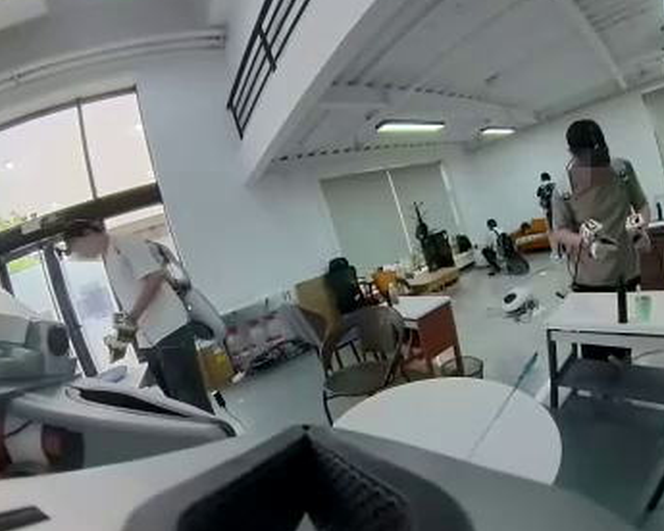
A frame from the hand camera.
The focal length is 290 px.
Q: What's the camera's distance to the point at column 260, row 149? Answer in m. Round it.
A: Roughly 3.33 m.
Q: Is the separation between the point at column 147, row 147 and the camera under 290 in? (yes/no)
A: Yes.
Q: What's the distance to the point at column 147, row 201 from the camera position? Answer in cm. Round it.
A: Roughly 386 cm.
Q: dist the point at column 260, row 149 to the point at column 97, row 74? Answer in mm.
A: Roughly 2927 mm.
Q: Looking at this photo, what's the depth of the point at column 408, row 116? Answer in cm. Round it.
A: Roughly 399 cm.
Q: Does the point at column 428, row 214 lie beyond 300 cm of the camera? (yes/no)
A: Yes.
